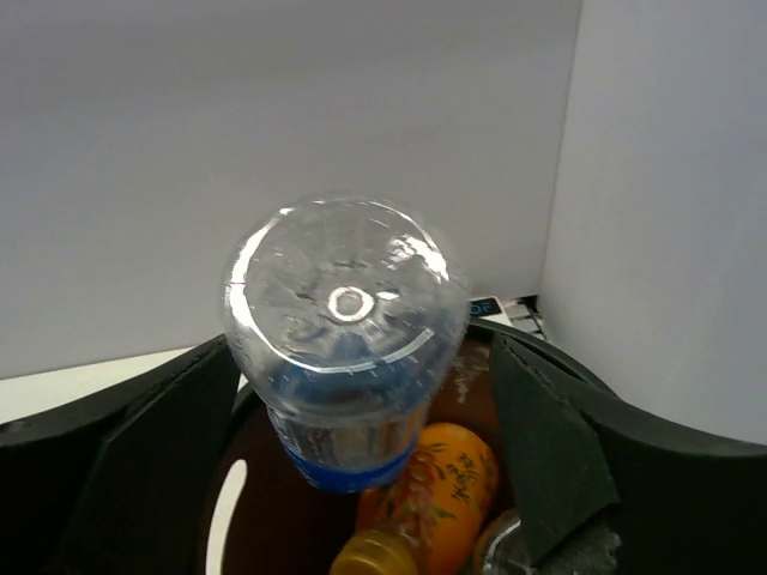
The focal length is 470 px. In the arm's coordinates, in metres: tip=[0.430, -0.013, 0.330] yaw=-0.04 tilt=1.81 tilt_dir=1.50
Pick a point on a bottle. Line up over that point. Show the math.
Bottle: at (420, 524)
Where the gripper would land: (397, 530)
Error right in the image ≈ 0.011 m
Error up in the image ≈ 0.003 m
Image right, in the arm's axes = (cos(yaw), sin(yaw)) = (cos(-0.04), sin(-0.04)) = (0.999, -0.040)
Image up, in the arm's axes = (-sin(yaw), cos(yaw)) = (0.040, 0.999)
Move = error right · image right + error up · image up = 0.011 · (0.999, -0.040) + 0.003 · (0.040, 0.999) = (0.011, 0.003) m
New position = tip + move = (0.430, -0.013) + (0.011, 0.003) = (0.441, -0.010) m
Length of the move = √(0.011² + 0.003²) = 0.011 m
Lined up already (within 0.02 m)? 0.011 < 0.02, so yes
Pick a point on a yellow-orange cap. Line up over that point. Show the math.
Yellow-orange cap: at (374, 551)
Where the gripper would land: (397, 530)
Error right in the image ≈ -0.009 m
Error up in the image ≈ -0.014 m
Image right, in the arm's axes = (cos(yaw), sin(yaw)) = (cos(-0.04), sin(-0.04)) = (0.999, -0.040)
Image up, in the arm's axes = (-sin(yaw), cos(yaw)) = (0.040, 0.999)
Move = error right · image right + error up · image up = -0.009 · (0.999, -0.040) + (-0.014) · (0.040, 0.999) = (-0.010, -0.014) m
New position = tip + move = (0.430, -0.013) + (-0.010, -0.014) = (0.420, -0.027) m
Length of the move = √((-0.010)² + (-0.014)²) = 0.017 m
Lined up already (within 0.02 m)? 0.017 < 0.02, so yes
